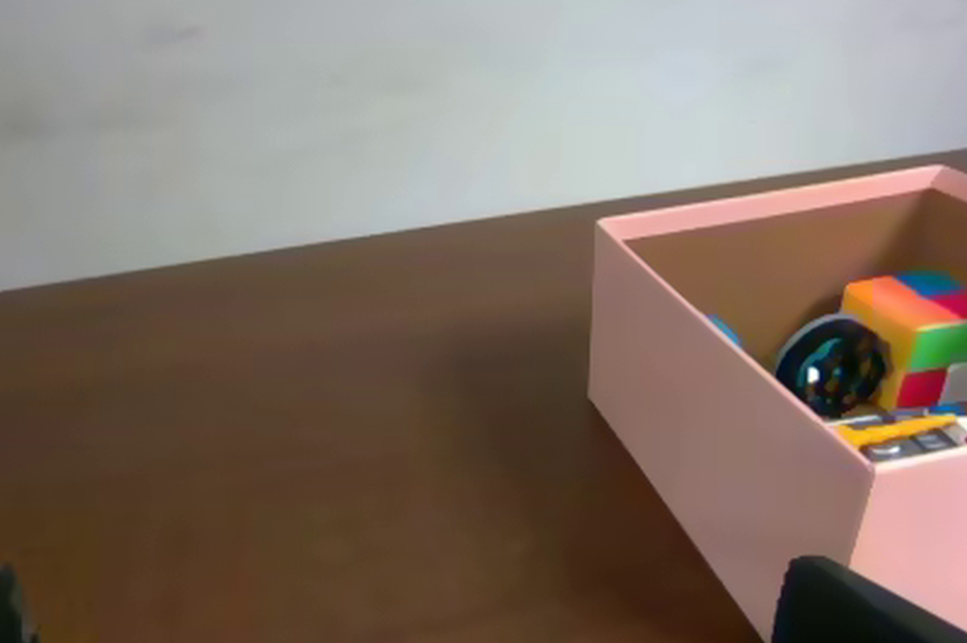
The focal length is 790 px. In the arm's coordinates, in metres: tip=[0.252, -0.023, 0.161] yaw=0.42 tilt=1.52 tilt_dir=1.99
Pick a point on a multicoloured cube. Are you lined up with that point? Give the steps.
Multicoloured cube: at (936, 322)
Going straight down, the gripper lands: below the image
Error right in the image: about 0.237 m
Error up in the image: about 0.250 m
Image right, in the arm's axes = (cos(yaw), sin(yaw)) = (cos(0.42), sin(0.42)) = (0.913, 0.408)
Image up, in the arm's axes = (-sin(yaw), cos(yaw)) = (-0.408, 0.913)
Move = error right * image right + error up * image up = 0.237 * (0.913, 0.408) + 0.250 * (-0.408, 0.913) = (0.114, 0.325) m
Target = tip + move = (0.252, -0.023) + (0.114, 0.325) = (0.366, 0.302) m
Length of the move = sqrt(0.114^2 + 0.325^2) = 0.344 m
Lined up (within 0.02 m)? 0.344 >= 0.02, so no
